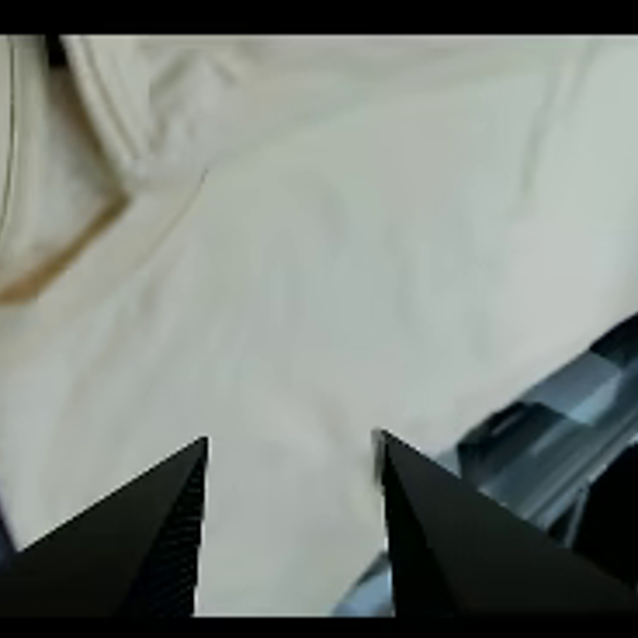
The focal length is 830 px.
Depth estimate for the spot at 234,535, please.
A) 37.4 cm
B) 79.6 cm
A) 37.4 cm
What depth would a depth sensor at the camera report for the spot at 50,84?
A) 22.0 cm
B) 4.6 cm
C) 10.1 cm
A) 22.0 cm
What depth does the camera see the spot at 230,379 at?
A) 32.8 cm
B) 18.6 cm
A) 32.8 cm
